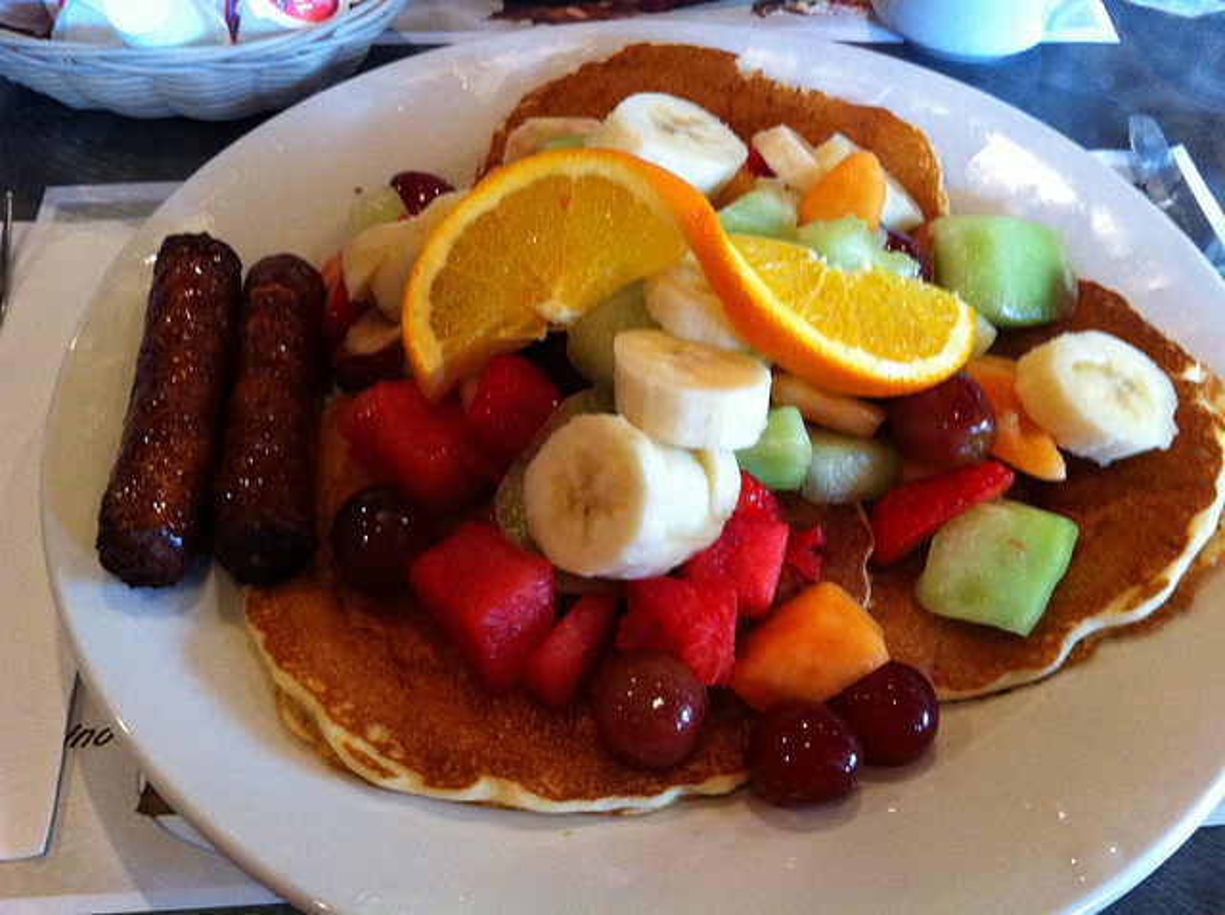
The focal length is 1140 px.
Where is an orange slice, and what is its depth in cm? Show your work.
Position in the image: (540, 253)
Edges: (406, 334), (674, 177)
Size in pixels = √((674 − 406)² + (334 − 177)²) = 311 px
True size ≈ 7.1 cm
Distance = focal length × true size / size in pixels = 1140 × 7.1 / 311 = 26.0 cm
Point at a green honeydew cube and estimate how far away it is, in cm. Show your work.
Position in the image: (998, 565)
Edges: (919, 598), (1078, 531)
Size in pixels = √((1078 − 919)² + (598 − 531)²) = 173 px
True size ≈ 3.9 cm
Distance = focal length × true size / size in pixels = 1140 × 3.9 / 173 = 25.7 cm
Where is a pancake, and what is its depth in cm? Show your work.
Position in the image: (448, 716)
Edges: (265, 659), (753, 716)
Size in pixels = √((753 − 265)² + (716 − 659)²) = 491 px
True size ≈ 10.6 cm
Distance = focal length × true size / size in pixels = 1140 × 10.6 / 491 = 24.6 cm
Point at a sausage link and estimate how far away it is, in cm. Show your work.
Position in the image: (171, 414)
Edges: (136, 586), (205, 234)
Size in pixels = √((205 − 136)² + (586 − 234)²) = 359 px
True size ≈ 8.1 cm
Distance = focal length × true size / size in pixels = 1140 × 8.1 / 359 = 25.7 cm
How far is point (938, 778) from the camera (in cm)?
24.0
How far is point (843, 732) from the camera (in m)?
0.235
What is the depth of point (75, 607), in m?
0.244
